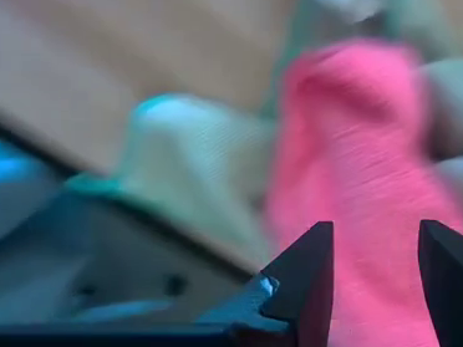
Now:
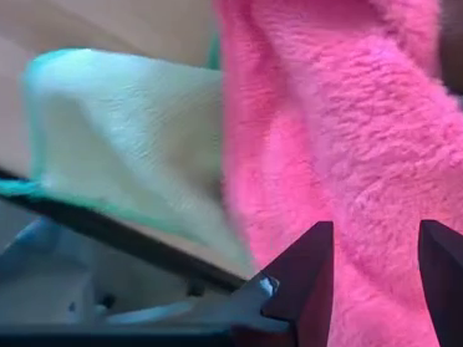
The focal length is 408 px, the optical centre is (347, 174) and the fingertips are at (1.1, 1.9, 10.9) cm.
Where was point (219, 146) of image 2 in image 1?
[267, 176]
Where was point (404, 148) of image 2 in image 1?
[397, 193]
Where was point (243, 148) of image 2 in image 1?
[286, 180]
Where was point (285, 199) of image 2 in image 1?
[312, 217]
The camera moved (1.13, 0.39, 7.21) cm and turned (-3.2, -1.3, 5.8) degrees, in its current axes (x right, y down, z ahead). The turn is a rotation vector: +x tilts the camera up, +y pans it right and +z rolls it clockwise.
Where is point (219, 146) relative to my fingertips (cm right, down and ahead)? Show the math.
Same point in image 1: (267, 176)
Lens distortion: small
With the camera's turn undone = (267, 176) rotated by (3.2, 1.3, -5.8) degrees = (276, 161)
Shift in x = 276 - 219 = 57 px
Pixels from centre = 276 - 347 = -71 px
Depth = (focal length * move right - pixels from centre * move ahead) / shift = (408 * 1.13 - (-71) * 7.21) / 57 = (461.04 - (-511.91)) / 57 = 972.95 / 57 = 17.1 cm
Right of the camera = (x - centre x) * depth / focal length = (219 - 347) * 17.1 / 408 = -5.4 cm
Down from the camera = (y - centre y) * depth / focal length = (146 - 174) * 17.1 / 408 = -1.2 cm
From the fingertips = (right, down, depth) - fingertips = (-5.4, -1.2, 17.1) - (1.1, 1.9, 10.9) = (-6.5, -3.1, 6.2) cm
Between the fingers? no
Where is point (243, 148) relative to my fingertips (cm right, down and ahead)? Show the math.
Same point in image 1: (286, 180)
Lens distortion: small
With the camera's turn undone = (286, 180) rotated by (3.2, 1.3, -5.8) degrees = (295, 163)
Shift in x = 295 - 243 = 52 px
Pixels from centre = 295 - 347 = -52 px
Depth = (focal length * move right - pixels from centre * move ahead) / shift = (408 * 1.13 - (-52) * 7.21) / 52 = (461.04 - (-374.92)) / 52 = 835.96 / 52 = 16.1 cm
Right of the camera = (x - centre x) * depth / focal length = (243 - 347) * 16.1 / 408 = -4.1 cm
Down from the camera = (y - centre y) * depth / focal length = (148 - 174) * 16.1 / 408 = -1.0 cm
From the fingertips = (right, down, depth) - fingertips = (-4.1, -1.0, 16.1) - (1.1, 1.9, 10.9) = (-5.2, -2.9, 5.2) cm
Between the fingers? no
